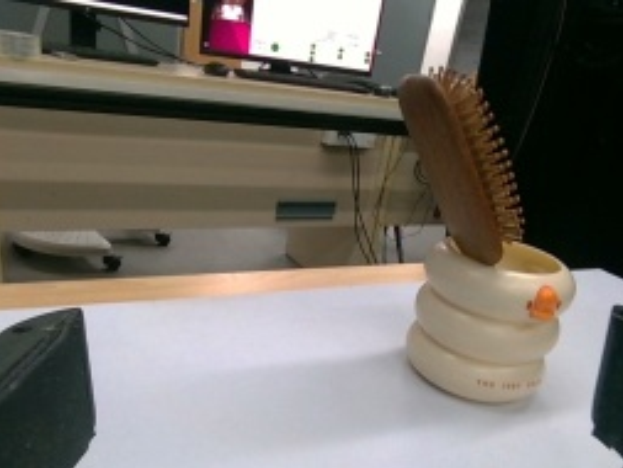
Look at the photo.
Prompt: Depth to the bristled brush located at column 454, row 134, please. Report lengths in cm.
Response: Roughly 30.2 centimeters from the viewpoint.

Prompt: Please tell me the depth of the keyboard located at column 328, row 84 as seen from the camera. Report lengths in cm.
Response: Approximately 168.9 centimeters.

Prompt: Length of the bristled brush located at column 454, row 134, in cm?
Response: That's around 11.9 centimeters.

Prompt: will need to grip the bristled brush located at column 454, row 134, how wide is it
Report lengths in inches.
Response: 1.8 inches wide.

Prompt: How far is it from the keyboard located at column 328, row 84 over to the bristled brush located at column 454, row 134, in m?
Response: Estimated: 1.503 meters.

